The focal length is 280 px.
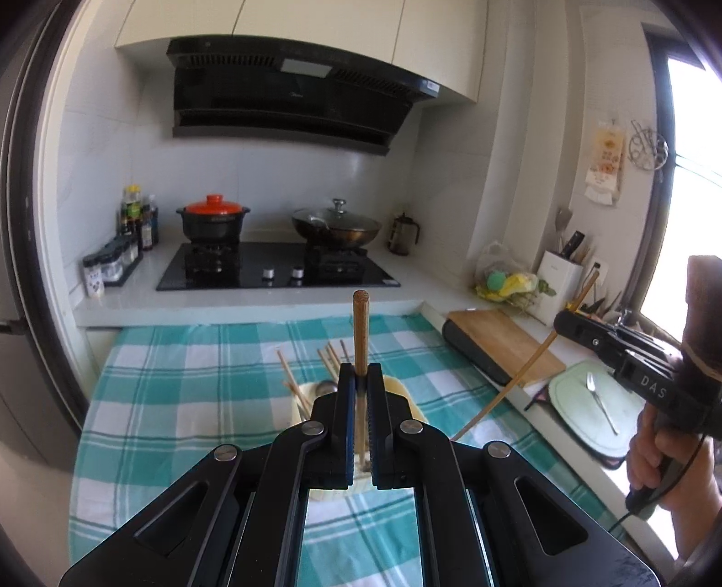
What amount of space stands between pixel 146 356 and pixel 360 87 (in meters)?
1.061

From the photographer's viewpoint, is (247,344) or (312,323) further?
(312,323)

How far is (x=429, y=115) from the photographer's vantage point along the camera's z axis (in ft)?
3.634

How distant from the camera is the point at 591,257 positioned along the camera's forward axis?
78.9cm

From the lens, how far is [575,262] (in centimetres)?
78.6

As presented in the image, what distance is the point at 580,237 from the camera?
0.744 m

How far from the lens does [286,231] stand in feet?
3.898

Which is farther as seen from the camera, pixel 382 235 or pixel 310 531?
pixel 382 235

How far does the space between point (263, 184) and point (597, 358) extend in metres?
1.422

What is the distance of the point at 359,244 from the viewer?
0.945 metres

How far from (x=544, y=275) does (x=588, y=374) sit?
1.411 ft

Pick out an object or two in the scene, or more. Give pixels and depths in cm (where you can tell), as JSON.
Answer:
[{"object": "cream holder", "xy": [310, 394]}, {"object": "checked cloth", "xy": [186, 389], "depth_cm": 43.7}]

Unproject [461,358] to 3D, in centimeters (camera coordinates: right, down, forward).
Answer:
(27.1, 17.3, 71.4)

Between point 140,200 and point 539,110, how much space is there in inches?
62.38

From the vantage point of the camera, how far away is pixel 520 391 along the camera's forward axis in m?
0.524

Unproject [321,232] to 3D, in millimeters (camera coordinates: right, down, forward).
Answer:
(-122, -191, 858)

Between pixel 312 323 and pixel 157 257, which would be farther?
pixel 157 257

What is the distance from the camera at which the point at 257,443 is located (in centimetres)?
38.4
